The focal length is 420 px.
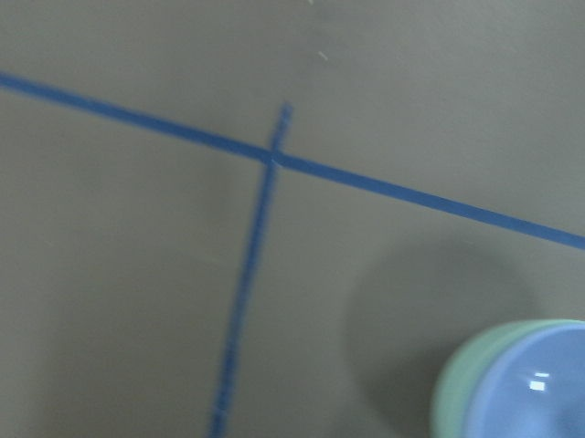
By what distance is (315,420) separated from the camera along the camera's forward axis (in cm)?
30.7

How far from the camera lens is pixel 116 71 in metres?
0.302

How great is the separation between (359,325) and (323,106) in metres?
0.164

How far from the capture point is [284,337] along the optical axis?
12.09 inches

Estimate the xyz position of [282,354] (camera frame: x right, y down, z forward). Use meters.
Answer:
(-0.007, 0.097, 0.306)

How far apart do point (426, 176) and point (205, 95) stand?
0.175 metres

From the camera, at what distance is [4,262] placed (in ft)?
0.959

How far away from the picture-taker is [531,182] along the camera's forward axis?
32.9cm

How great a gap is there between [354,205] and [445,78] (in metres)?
0.121

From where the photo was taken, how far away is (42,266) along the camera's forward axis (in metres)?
0.294

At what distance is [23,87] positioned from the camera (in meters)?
0.296

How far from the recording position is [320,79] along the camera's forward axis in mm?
315

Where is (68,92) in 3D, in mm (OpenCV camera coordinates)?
(-158, -91, 299)

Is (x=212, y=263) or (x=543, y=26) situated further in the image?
(x=543, y=26)

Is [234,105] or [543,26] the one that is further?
[543,26]

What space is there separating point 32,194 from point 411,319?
28.6 centimetres

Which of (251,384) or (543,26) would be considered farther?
(543,26)

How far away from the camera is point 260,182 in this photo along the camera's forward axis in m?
0.309

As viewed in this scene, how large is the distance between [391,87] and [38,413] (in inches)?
13.52

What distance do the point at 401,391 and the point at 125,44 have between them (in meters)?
0.323

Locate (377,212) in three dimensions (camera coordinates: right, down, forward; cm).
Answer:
(6.4, -0.6, 31.7)
